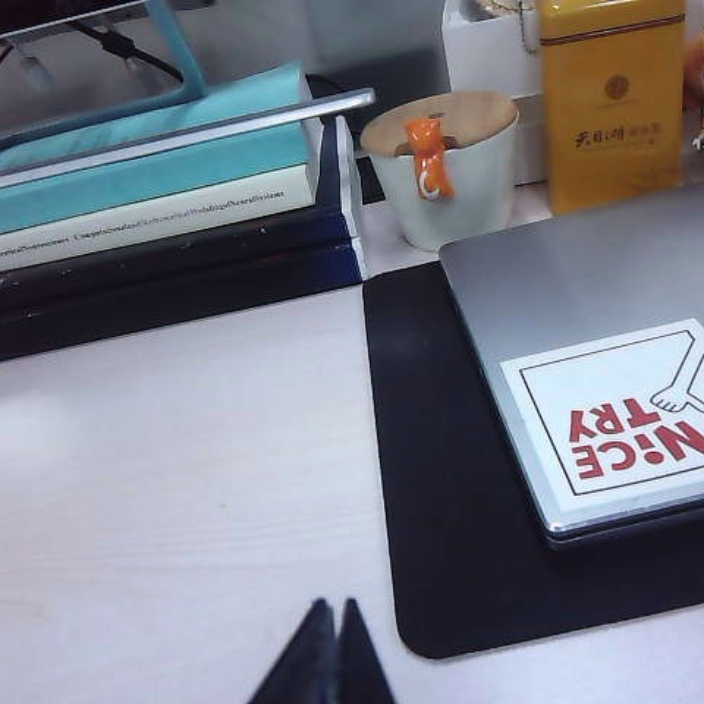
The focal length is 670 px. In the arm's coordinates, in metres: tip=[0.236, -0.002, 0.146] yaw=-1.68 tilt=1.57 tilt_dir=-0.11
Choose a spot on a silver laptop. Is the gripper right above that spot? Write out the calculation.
Silver laptop: at (660, 352)
Spot straight below the gripper: below the picture
Offset right in the picture ≈ 0.098 m
Offset up in the picture ≈ 0.185 m
Picture right, in the arm's axes = (cos(yaw), sin(yaw)) = (cos(-1.68), sin(-1.68)) = (-0.109, -0.994)
Picture up, in the arm's axes = (-sin(yaw), cos(yaw)) = (0.994, -0.109)
Move = offset right * picture right + offset up * picture up = 0.098 * (-0.109, -0.994) + 0.185 * (0.994, -0.109) = (0.173, -0.118) m
New position = tip + move = (0.236, -0.002) + (0.173, -0.118) = (0.409, -0.120) m
Distance to move = sqrt(0.173^2 + (-0.118)^2) = 0.209 m
Lined up (within 0.02 m)? 0.209 >= 0.02, so no
